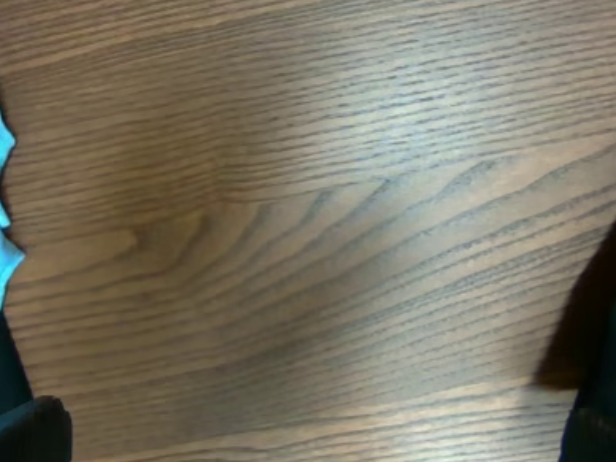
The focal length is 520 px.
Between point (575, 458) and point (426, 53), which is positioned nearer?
point (575, 458)

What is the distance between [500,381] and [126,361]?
0.664ft

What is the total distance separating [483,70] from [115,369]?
0.804ft

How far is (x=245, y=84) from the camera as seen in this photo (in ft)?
0.838

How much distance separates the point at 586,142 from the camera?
0.841ft

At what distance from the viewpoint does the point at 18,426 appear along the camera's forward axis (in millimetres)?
80

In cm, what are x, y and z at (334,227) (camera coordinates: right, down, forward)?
(1.4, -0.1, 26.5)

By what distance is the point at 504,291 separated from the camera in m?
0.268

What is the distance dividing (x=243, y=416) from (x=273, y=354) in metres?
0.040

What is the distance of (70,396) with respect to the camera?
0.280m

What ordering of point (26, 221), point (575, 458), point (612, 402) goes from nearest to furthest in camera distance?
point (575, 458) → point (612, 402) → point (26, 221)

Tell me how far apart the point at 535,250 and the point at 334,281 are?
0.348ft

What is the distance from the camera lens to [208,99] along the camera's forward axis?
0.257 metres

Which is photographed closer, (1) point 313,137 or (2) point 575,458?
(2) point 575,458

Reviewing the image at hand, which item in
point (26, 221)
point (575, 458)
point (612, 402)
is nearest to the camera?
point (575, 458)

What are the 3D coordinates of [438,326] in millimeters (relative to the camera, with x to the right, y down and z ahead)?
(70, 51, 271)

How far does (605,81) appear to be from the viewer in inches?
9.92

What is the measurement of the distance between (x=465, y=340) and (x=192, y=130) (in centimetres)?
17.9

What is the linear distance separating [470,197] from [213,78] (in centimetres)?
14.1

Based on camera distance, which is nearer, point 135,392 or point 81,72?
point 81,72

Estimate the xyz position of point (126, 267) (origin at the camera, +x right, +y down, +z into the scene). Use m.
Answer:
(-0.094, 0.019, 0.269)

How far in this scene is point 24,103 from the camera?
0.849 feet

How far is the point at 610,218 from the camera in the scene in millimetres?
261
